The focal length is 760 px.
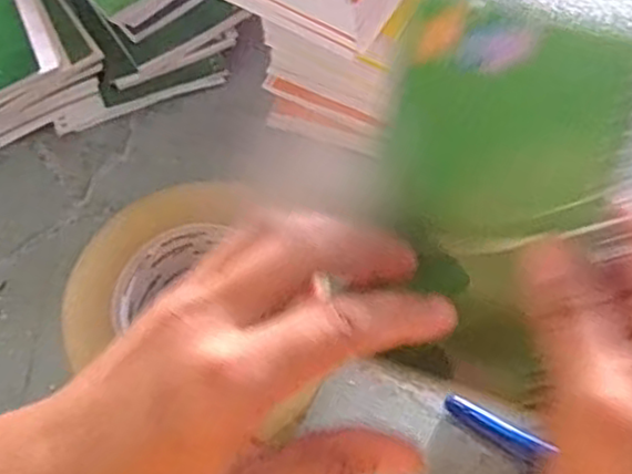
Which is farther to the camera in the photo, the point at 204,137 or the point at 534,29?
the point at 204,137

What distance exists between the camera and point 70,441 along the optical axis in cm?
21.6

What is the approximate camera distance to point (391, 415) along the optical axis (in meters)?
0.389

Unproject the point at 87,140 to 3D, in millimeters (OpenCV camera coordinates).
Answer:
(-145, -62, 482)

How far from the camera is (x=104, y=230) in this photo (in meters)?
0.396

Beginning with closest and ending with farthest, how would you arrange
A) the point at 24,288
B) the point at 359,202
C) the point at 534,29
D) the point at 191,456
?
the point at 191,456
the point at 534,29
the point at 359,202
the point at 24,288

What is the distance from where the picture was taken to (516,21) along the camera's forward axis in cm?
23.1

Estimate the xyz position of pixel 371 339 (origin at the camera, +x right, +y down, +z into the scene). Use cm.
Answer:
(1.6, 2.9, 21.6)

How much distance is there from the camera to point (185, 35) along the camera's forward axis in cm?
48.8

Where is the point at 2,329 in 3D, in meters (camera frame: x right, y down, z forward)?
(-0.179, 0.053, 0.436)

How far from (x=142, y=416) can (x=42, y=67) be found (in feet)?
1.057

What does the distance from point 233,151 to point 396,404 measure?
0.606 ft

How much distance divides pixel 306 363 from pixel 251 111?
0.287 m

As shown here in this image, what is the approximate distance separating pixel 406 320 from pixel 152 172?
28.1cm

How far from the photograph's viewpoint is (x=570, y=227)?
0.785 ft

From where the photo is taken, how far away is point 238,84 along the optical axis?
1.566 ft

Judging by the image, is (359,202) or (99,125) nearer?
(359,202)

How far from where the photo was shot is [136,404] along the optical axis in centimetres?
20.8

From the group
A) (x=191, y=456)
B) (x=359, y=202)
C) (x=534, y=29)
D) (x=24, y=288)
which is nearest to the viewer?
(x=191, y=456)

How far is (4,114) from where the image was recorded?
0.475 metres

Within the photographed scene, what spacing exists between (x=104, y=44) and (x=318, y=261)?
12.35 inches

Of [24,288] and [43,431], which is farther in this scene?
[24,288]

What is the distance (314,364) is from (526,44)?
117 mm
